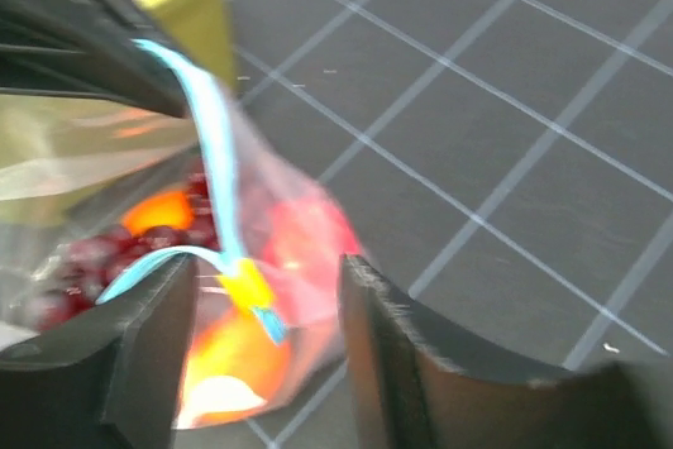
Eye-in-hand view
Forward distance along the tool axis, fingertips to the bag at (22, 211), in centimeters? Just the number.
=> 14.9
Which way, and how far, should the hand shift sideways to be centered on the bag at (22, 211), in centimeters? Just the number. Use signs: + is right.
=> -18.6
